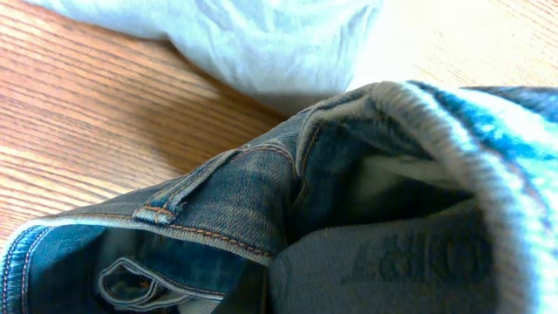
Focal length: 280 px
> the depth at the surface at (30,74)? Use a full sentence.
The surface at (30,74) lies at roughly 206 millimeters from the camera.
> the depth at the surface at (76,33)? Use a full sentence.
The surface at (76,33) lies at roughly 210 millimeters from the camera.
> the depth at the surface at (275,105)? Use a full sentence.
The surface at (275,105) lies at roughly 245 millimeters from the camera.
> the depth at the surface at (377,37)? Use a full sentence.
The surface at (377,37) lies at roughly 272 millimeters from the camera.
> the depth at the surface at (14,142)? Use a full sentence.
The surface at (14,142) lies at roughly 210 millimeters from the camera.
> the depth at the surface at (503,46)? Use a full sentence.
The surface at (503,46) lies at roughly 319 millimeters from the camera.
